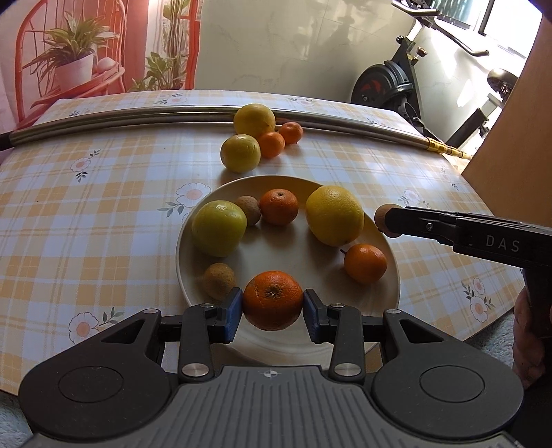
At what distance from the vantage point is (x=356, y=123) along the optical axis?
16.61 inches

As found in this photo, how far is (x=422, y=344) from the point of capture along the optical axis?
0.06 m

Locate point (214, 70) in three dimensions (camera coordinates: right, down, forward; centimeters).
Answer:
(-31.3, -89.5, 118.9)

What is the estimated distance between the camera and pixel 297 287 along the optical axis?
0.444 ft

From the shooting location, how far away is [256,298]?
128mm

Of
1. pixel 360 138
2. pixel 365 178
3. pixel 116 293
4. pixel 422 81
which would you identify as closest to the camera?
pixel 116 293

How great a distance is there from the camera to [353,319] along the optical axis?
0.09 meters

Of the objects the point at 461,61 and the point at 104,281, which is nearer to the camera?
the point at 104,281

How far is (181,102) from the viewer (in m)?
0.42

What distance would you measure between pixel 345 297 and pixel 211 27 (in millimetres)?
1411

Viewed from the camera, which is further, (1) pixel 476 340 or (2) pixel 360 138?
(2) pixel 360 138

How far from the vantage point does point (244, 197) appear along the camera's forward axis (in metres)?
0.24

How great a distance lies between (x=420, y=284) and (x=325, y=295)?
0.396ft

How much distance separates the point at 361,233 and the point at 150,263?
0.21 metres

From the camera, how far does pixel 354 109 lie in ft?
1.80

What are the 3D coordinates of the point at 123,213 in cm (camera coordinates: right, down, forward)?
(-15.4, -2.1, 23.6)

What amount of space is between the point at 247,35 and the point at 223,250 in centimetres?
138.4

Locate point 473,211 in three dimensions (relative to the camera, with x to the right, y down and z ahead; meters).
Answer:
(0.384, -0.043, 0.380)

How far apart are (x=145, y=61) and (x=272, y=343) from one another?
102.2 cm

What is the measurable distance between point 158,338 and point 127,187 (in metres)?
0.23

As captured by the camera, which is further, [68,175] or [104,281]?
[68,175]

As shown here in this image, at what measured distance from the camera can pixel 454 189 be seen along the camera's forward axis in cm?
41.1

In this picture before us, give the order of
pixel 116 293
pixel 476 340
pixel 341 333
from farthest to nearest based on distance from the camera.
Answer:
pixel 476 340
pixel 116 293
pixel 341 333
